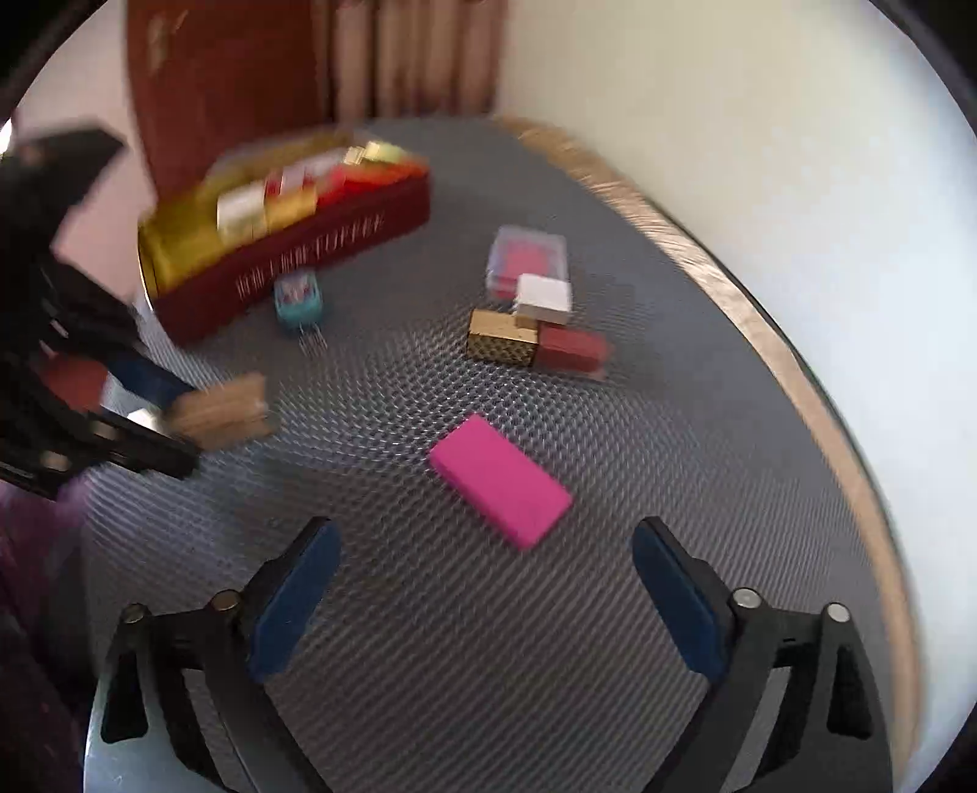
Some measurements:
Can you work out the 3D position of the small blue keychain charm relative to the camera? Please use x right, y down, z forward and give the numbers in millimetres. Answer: (-118, -73, 209)
